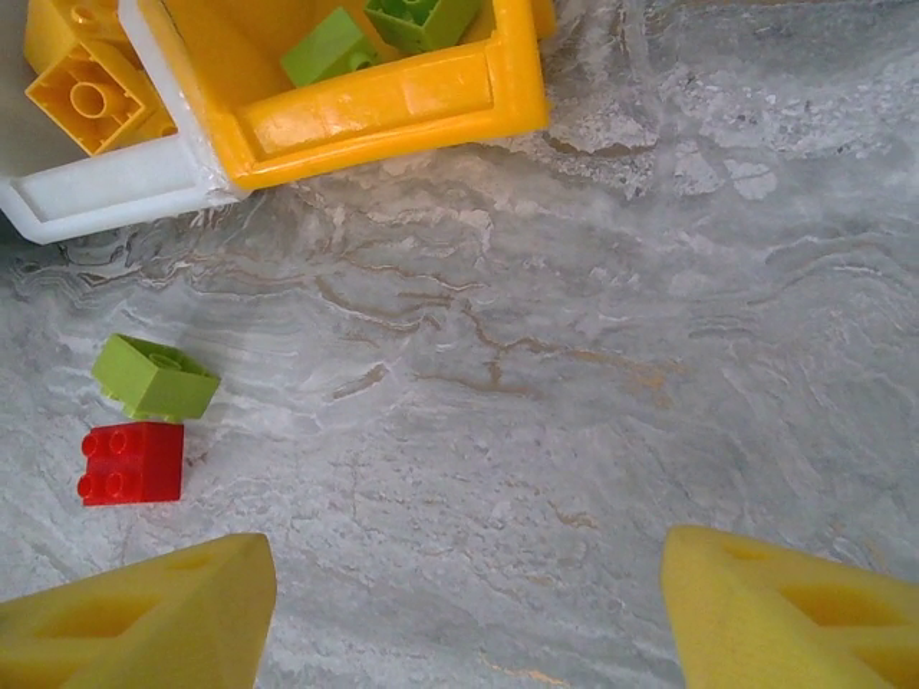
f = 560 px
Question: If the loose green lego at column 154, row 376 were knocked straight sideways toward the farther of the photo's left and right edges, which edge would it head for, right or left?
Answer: Right

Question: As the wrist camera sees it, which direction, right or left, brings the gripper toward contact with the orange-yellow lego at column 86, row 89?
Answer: Left

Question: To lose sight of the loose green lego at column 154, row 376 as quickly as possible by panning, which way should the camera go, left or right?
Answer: Right

